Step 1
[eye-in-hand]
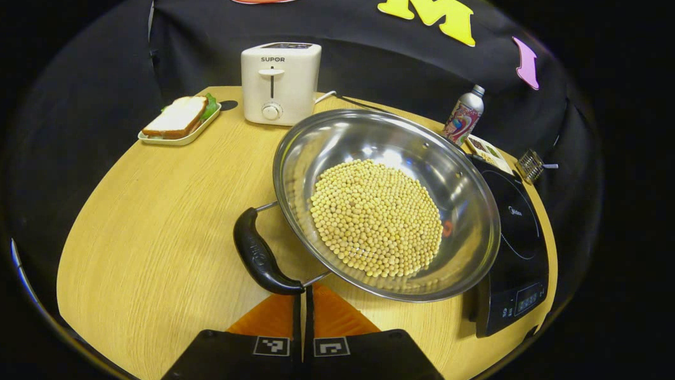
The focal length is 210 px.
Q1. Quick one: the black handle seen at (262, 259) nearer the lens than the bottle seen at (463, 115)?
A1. yes

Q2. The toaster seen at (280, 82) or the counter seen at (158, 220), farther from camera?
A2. the toaster

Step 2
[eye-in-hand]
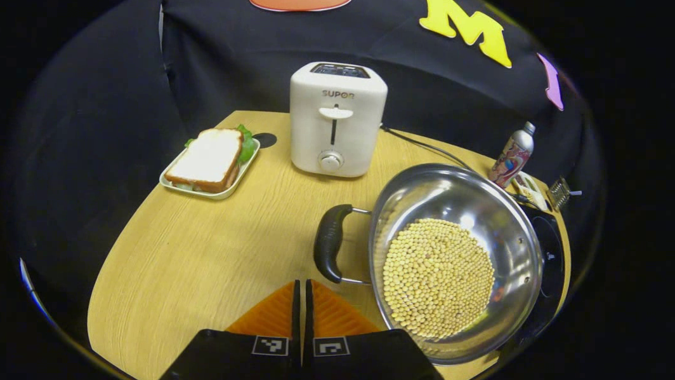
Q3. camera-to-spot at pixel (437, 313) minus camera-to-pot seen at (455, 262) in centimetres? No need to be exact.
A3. -6 cm

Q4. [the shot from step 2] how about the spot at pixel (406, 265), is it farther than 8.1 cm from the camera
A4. yes

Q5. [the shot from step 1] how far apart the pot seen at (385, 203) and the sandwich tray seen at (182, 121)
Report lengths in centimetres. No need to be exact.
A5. 35 cm

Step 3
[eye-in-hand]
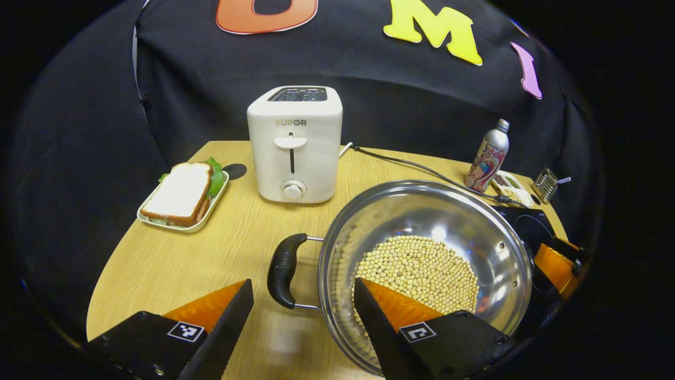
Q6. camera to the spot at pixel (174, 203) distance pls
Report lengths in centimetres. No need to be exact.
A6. 22 cm

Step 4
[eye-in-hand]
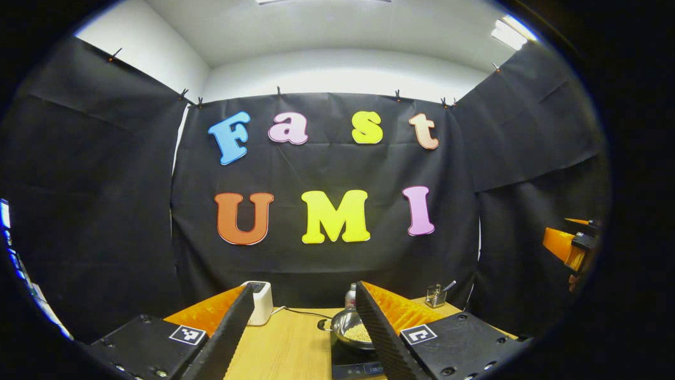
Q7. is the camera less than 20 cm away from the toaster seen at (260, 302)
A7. no

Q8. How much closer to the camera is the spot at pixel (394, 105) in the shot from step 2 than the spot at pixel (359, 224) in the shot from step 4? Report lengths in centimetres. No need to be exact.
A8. 51 cm

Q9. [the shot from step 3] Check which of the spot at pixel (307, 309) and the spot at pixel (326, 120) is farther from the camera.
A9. the spot at pixel (326, 120)

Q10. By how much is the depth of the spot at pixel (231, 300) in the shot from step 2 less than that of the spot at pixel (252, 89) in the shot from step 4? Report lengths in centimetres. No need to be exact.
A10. 153 cm

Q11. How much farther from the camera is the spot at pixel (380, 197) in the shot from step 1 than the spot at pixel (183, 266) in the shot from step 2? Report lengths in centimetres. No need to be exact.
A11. 9 cm

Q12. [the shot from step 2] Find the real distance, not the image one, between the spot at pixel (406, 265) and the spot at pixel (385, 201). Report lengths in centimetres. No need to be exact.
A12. 9 cm

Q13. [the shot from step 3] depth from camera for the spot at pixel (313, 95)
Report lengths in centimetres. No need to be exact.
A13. 29 cm

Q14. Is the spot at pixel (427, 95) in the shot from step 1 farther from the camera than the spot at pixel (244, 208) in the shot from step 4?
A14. no

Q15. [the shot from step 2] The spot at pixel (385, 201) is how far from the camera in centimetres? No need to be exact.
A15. 20 cm

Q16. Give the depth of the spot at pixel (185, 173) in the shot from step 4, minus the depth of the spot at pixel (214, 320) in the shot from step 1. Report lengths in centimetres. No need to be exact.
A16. 80 cm

